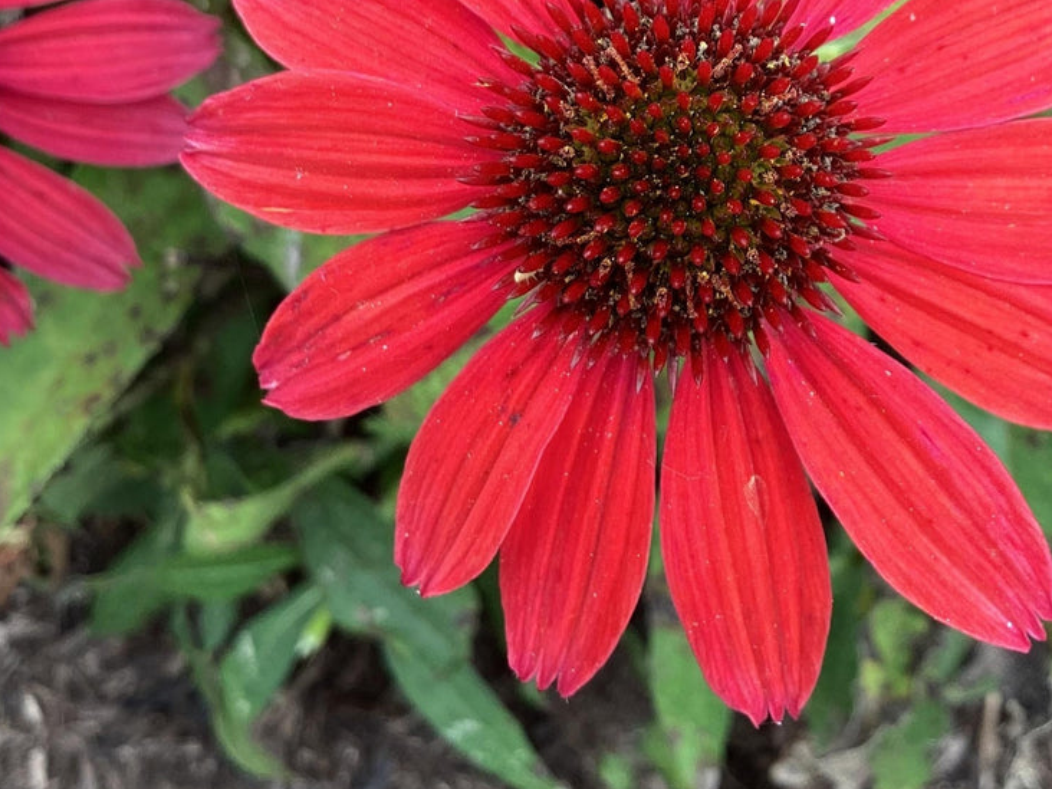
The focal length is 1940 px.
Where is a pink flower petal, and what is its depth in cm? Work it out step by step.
Position in the image: (743, 543)
Edge pixels: (712, 357), (775, 719)
Apparent size = √((775 - 712)² + (719 - 357)²) = 367 px
True size ≈ 3.1 cm
Depth = focal length × true size / apparent size = 1940 × 3.1 / 367 = 16.4 cm
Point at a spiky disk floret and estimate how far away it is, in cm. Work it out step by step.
Position in the image: (677, 161)
Edge pixels: (485, 170), (870, 161)
Apparent size = √((870 - 485)² + (170 - 161)²) = 385 px
True size ≈ 3.3 cm
Depth = focal length × true size / apparent size = 1940 × 3.3 / 385 = 16.6 cm
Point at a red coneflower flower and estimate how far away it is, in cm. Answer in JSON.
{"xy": [709, 184], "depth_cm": 16.7}
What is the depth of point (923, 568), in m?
0.162
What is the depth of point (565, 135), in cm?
16.8
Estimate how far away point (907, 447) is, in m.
0.165
